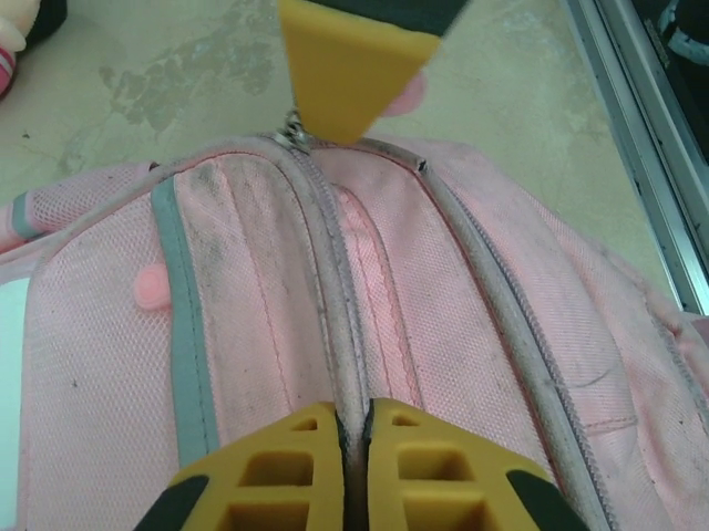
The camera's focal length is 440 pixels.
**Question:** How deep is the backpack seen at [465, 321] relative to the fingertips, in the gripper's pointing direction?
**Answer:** 2.6 cm.

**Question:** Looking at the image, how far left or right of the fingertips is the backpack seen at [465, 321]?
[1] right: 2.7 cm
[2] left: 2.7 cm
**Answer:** 1

